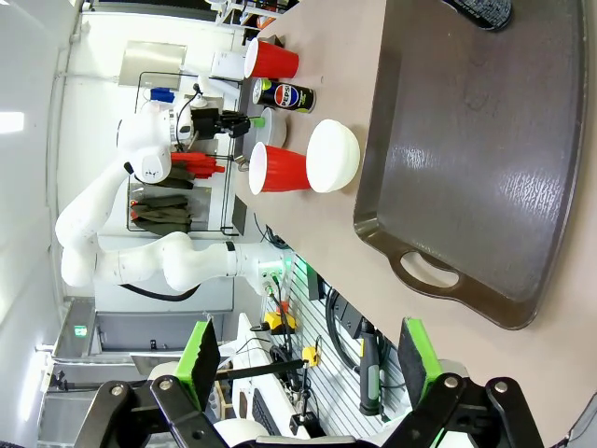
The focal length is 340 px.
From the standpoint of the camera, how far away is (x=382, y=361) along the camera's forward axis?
643 millimetres

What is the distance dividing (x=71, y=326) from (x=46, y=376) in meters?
1.014

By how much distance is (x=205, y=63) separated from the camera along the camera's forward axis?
11.633ft

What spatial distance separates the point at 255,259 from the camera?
108.0 centimetres

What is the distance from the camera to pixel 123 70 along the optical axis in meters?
3.207

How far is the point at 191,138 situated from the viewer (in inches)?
28.12

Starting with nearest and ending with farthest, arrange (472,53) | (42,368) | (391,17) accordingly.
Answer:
1. (472,53)
2. (391,17)
3. (42,368)

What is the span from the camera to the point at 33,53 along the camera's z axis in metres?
2.063

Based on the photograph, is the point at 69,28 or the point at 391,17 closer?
the point at 391,17

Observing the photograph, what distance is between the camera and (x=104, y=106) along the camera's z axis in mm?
3245

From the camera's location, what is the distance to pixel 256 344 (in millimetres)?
1202

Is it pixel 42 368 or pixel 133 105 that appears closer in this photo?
pixel 42 368

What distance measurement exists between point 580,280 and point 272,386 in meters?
1.051

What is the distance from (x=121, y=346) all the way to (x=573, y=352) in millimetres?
4911

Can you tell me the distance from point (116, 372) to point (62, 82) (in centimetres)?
323.2

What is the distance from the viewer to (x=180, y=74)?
3.475m

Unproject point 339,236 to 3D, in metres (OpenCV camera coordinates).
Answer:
(0.065, 0.008, 0.551)

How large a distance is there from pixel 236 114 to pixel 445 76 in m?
0.534

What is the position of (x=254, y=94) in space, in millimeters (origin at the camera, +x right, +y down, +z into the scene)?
(-88, -267, 618)

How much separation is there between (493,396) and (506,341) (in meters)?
0.238

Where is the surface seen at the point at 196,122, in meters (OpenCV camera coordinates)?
(-0.230, -0.243, 0.704)

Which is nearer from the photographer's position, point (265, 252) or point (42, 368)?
point (265, 252)

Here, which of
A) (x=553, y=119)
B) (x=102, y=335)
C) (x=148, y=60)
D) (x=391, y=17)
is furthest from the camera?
(x=102, y=335)
